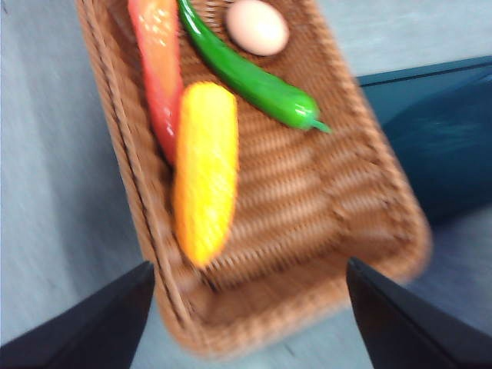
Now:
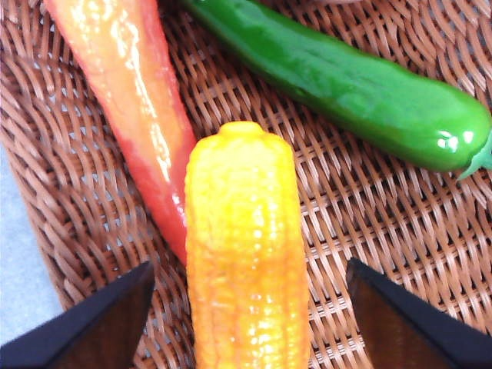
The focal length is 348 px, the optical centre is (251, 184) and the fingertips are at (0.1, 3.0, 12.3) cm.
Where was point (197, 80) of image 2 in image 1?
[186, 71]
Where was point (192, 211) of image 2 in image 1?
[187, 114]
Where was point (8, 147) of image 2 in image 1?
[93, 55]
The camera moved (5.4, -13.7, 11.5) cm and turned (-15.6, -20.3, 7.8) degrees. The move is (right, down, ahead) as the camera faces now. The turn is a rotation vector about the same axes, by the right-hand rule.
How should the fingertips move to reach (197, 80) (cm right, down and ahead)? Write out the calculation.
Match in image 1: (186, 71)
Lens distortion: small
Without the rotation = (186, 71) rotated by (15.6, 20.3, -7.8) degrees = (287, -43)
Shift in y = -43 - 80 = -123 px
Pixels from centre = -43 - 184 = -227 px
Depth = (focal length · move down - pixels from centre · move ahead) / shift = (348 · (-13.7) - (-227) · 11.5) / (-123) = (-4767.6 - (-2610.5)) / (-123) = -2157.1 / (-123) = 17.5 cm
Right of the camera = (x - centre x) · depth / focal length = (197 - 251) · 17.5 / 348 = -2.7 cm
Down from the camera = (y - centre y) · depth / focal length = (80 - 184) · 17.5 / 348 = -5.2 cm
Offset = (right, down, depth) - fingertips = (-2.7, -5.2, 17.5) - (0.1, 3.0, 12.3) = (-2.8, -8.2, 5.2) cm
Between the fingers? no
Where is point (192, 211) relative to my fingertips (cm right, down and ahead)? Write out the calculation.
Match in image 1: (187, 114)
Lens distortion: small
Without the rotation = (187, 114) rotated by (15.6, 20.3, -7.8) degrees = (295, 9)
Shift in y = 9 - 211 = -202 px
Pixels from centre = 9 - 184 = -175 px
Depth = (focal length · move down - pixels from centre · move ahead) / shift = (348 · (-13.7) - (-175) · 11.5) / (-202) = (-4767.6 - (-2012.5)) / (-202) = -2755.1 / (-202) = 13.6 cm
Right of the camera = (x - centre x) · depth / focal length = (192 - 251) · 13.6 / 348 = -2.3 cm
Down from the camera = (y - centre y) · depth / focal length = (211 - 184) · 13.6 / 348 = 1.1 cm
Offset = (right, down, depth) - fingertips = (-2.3, 1.1, 13.6) - (0.1, 3.0, 12.3) = (-2.4, -1.9, 1.3) cm
Between the fingers? no
